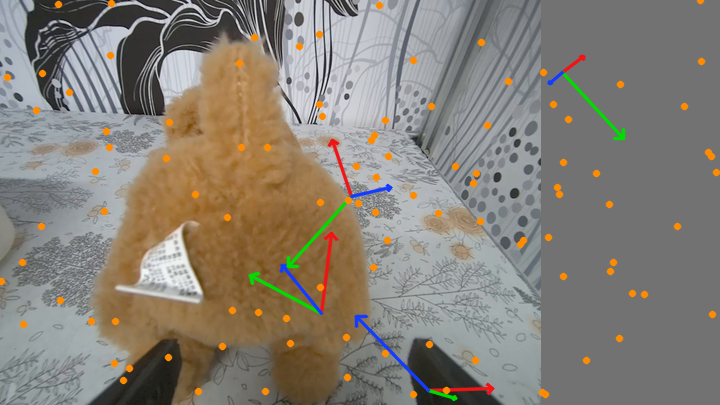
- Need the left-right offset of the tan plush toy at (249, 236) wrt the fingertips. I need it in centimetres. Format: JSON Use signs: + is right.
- {"right_cm": -1.7}
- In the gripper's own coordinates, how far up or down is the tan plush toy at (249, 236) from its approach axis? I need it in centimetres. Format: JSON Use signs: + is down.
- {"down_cm": -3.8}
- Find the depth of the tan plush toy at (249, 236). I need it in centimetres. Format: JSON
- {"value_cm": 9.2}
